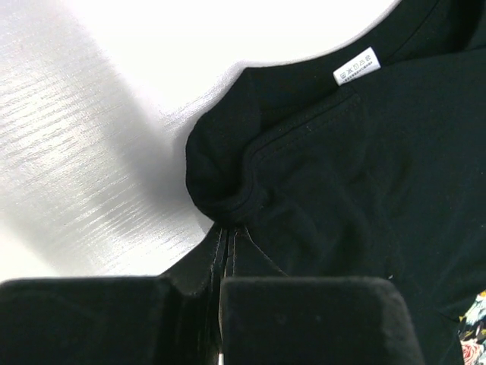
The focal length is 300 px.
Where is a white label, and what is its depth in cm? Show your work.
Position in the image: (357, 66)
Edge pixels: (351, 59), (359, 76)
Size in pixels = √((359 - 351)² + (76 - 59)²) = 19 px
Actual size ≈ 1.0 cm
Depth = focal length · actual size / size in pixels = 300 · 1.0 / 19 = 15.8 cm
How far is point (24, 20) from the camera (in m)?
0.112
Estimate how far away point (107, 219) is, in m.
0.143
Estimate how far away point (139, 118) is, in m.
0.134
